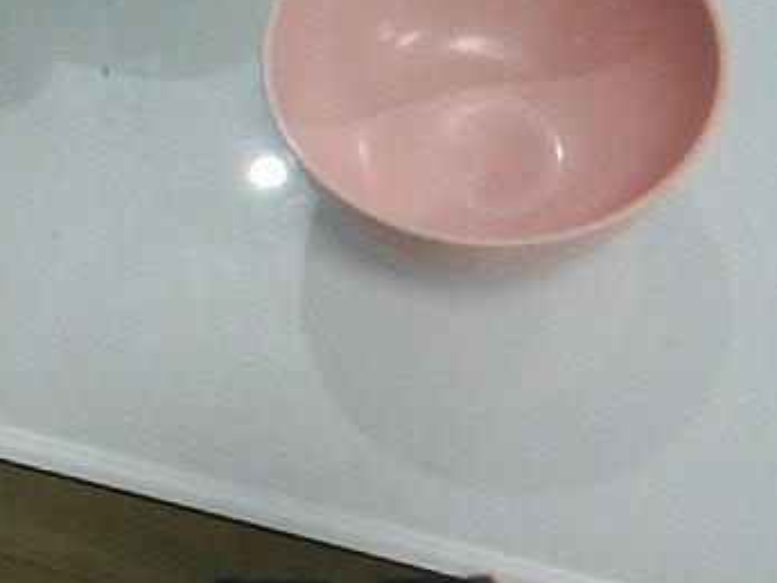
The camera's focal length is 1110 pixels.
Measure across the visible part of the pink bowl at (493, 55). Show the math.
Real size ≈ 13.2 cm
Opposite edges: (263, 63), (721, 63)
Size in the image = 721 − 263 = 458 px
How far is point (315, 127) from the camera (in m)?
0.350
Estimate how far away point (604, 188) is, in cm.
34.8
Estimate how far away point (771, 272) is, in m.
0.357
